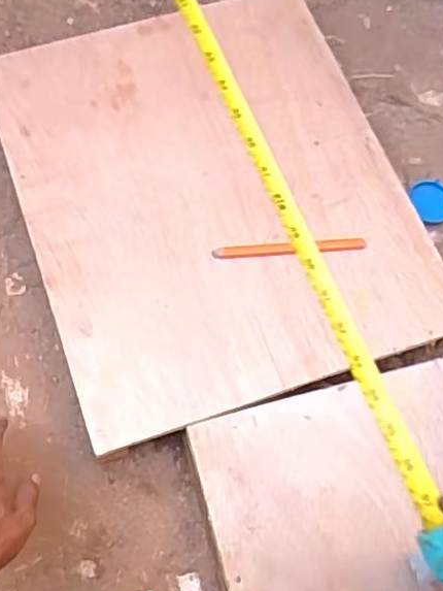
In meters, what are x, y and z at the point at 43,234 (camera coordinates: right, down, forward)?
(-0.186, -0.064, 0.669)

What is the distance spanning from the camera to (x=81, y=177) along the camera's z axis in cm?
70.3

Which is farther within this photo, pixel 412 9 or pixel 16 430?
pixel 412 9

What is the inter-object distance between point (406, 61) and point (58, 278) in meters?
0.554

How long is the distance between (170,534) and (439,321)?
0.347 metres

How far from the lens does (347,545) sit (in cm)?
57.6

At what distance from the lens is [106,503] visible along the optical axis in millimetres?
628

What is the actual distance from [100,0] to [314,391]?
0.606 meters

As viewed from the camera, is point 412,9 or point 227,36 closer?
point 227,36

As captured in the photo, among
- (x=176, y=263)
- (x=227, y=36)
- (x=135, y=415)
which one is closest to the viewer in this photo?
(x=135, y=415)

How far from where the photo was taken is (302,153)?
737 millimetres

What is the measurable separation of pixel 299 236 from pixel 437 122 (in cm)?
46.1

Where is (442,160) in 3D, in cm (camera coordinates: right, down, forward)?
(27.4, -16.7, 81.0)

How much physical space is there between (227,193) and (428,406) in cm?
30.4

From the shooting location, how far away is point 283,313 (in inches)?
25.79

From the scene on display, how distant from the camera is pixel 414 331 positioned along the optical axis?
0.657 metres

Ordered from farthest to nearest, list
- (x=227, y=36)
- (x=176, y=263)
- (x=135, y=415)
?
(x=227, y=36) > (x=176, y=263) > (x=135, y=415)

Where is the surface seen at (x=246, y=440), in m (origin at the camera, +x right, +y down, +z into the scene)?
(0.024, 0.139, 0.608)

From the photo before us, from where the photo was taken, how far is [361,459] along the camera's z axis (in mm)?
603

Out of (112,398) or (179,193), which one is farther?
(179,193)

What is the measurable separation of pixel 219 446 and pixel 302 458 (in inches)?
3.13

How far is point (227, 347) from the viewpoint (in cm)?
63.6

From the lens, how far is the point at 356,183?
0.716m
